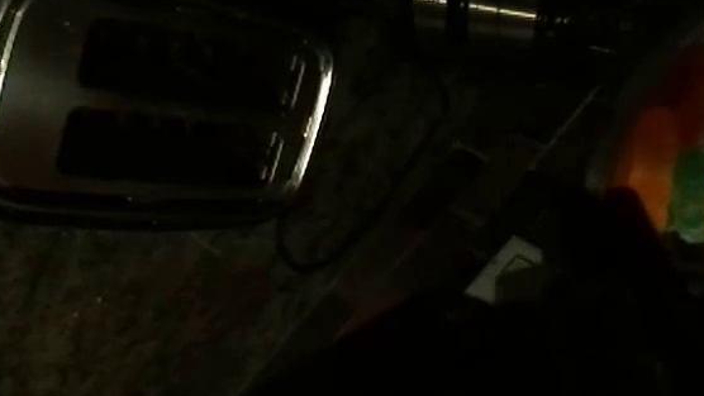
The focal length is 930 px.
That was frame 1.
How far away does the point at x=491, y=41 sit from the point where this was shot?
About 0.824 metres.
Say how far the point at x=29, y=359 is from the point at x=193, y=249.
About 0.148 metres.
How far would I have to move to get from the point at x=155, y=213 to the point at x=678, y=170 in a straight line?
About 0.385 metres.
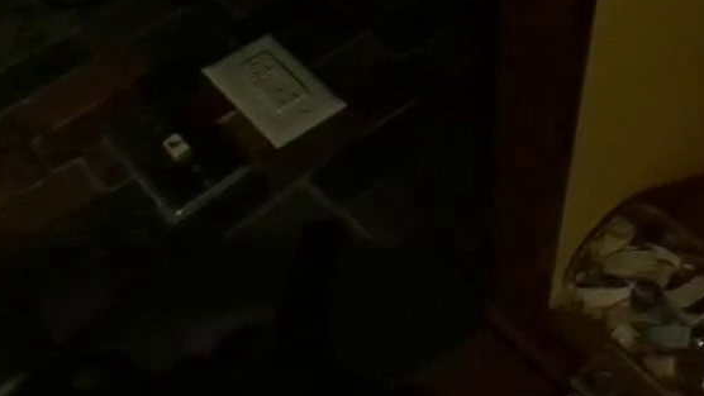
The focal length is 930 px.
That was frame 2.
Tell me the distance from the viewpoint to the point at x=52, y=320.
About 0.734 metres.
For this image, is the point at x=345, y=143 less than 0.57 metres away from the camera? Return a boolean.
False
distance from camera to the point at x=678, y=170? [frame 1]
About 0.189 metres.
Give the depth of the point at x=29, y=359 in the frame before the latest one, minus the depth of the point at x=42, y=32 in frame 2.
-0.150 metres.
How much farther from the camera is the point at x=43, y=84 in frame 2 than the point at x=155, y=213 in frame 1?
0.323 metres.
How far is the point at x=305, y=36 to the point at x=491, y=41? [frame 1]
About 0.313 metres.
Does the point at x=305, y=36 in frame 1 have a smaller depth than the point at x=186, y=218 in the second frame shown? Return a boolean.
True
